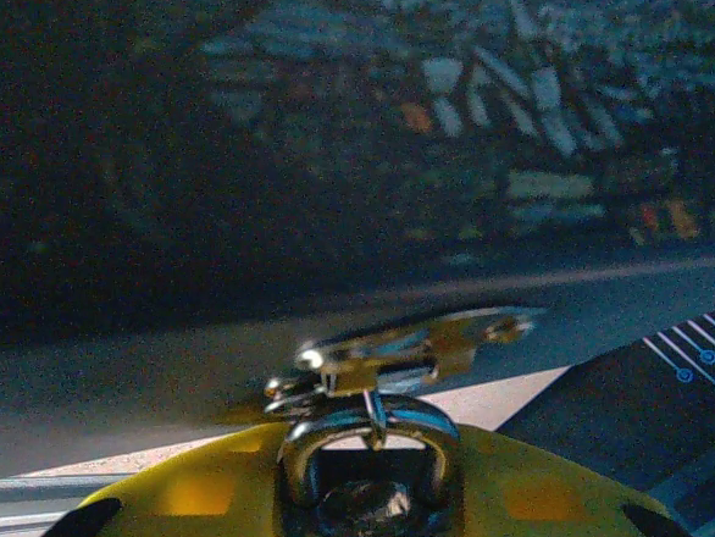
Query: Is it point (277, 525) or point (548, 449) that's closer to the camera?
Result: point (277, 525)
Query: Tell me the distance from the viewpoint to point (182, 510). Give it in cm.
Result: roughly 7.1 centimetres
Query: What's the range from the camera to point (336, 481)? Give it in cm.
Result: roughly 7.4 centimetres
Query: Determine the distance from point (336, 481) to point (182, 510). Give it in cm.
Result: roughly 2.4 centimetres
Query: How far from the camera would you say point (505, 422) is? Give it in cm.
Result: roughly 71.7 centimetres
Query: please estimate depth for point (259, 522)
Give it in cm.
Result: roughly 6.3 centimetres
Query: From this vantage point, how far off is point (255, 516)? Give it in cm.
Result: roughly 6.3 centimetres
